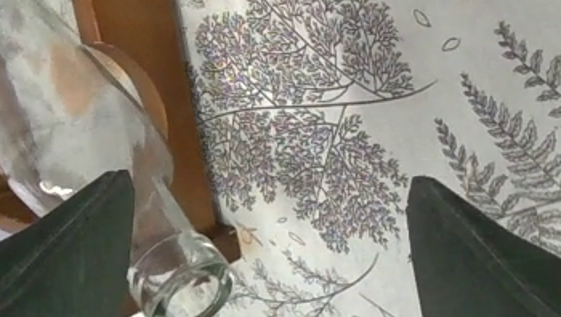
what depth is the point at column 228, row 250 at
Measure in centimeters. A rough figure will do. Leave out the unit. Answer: 31
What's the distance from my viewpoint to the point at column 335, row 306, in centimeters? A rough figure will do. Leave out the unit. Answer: 28
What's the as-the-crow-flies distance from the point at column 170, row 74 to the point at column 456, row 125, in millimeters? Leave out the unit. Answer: 130
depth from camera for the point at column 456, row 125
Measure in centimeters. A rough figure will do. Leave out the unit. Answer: 21
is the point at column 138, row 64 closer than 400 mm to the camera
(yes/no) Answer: Yes.
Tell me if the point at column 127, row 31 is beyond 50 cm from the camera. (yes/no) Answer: No.
